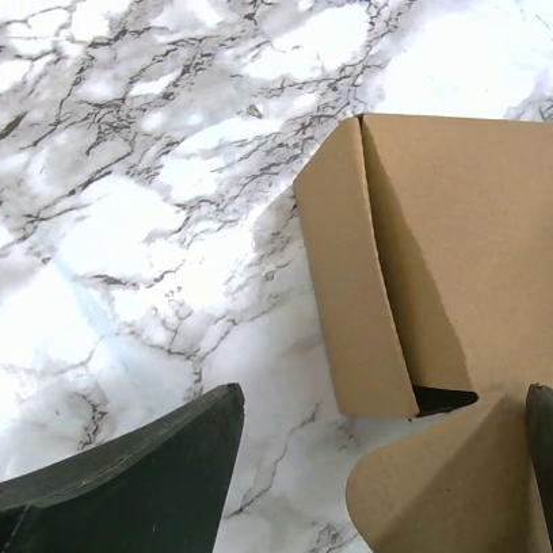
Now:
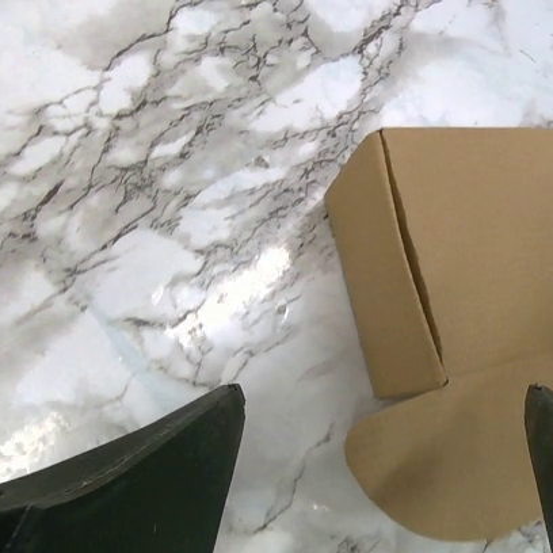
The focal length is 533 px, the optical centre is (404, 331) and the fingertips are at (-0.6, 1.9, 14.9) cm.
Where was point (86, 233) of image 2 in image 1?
[51, 175]
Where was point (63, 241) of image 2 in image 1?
[23, 183]
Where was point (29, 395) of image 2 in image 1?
out of view
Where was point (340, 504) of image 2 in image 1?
[324, 491]
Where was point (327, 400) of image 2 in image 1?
[314, 377]
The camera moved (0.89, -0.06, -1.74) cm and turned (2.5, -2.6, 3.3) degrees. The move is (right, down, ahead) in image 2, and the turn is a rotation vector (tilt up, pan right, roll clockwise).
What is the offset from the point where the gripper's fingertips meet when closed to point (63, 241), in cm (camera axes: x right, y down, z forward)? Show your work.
Match in image 1: (23, 183)
Lens distortion: small
With the camera's turn undone = (23, 183) rotated by (-2.5, 2.6, -3.3) degrees = (55, 232)
Parallax in y = 232 - 241 = -9 px, too small to triangulate
Depth ≈ 20.2 cm
Right of the camera ≈ -13.1 cm
Down from the camera ≈ -3.5 cm
Offset = (right, down, depth) - fingertips = (-13.1, -3.5, 20.2) - (-0.6, 1.9, 14.9) = (-12.5, -5.4, 5.3) cm
Between the fingers? no
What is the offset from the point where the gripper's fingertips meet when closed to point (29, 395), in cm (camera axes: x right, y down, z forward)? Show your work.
Match in image 1: out of view, so can't triangulate
Depth ≈ 18.8 cm
Right of the camera ≈ -13.5 cm
Down from the camera ≈ 2.3 cm
Offset = (right, down, depth) - fingertips = (-13.5, 2.3, 18.8) - (-0.6, 1.9, 14.9) = (-12.9, 0.4, 3.9) cm
Between the fingers? no
